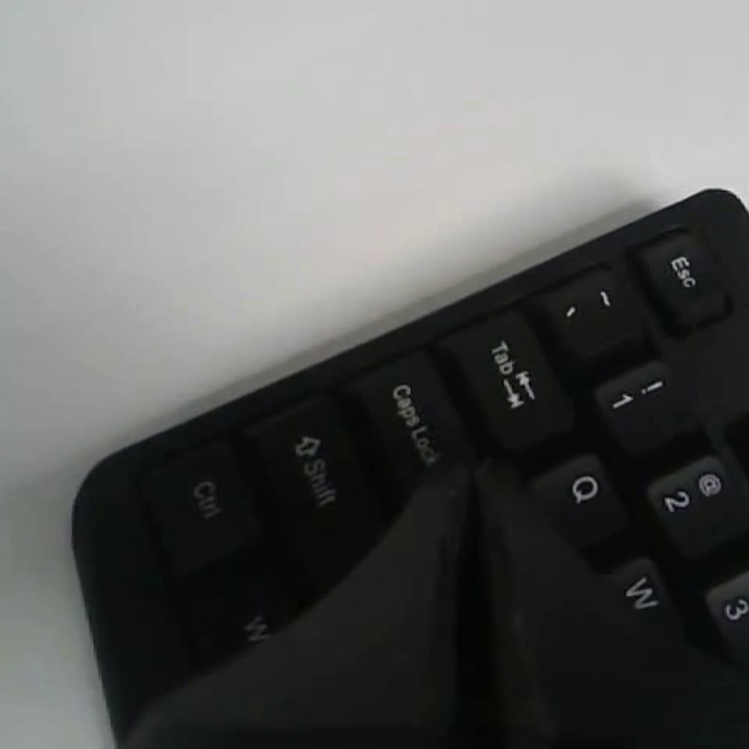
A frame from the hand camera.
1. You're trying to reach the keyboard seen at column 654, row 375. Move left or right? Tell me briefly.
Right, that's it.
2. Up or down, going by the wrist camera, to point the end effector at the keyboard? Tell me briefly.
In the picture, up.
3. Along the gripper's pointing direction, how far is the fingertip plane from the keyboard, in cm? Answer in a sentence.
That'd be 2.7 cm.
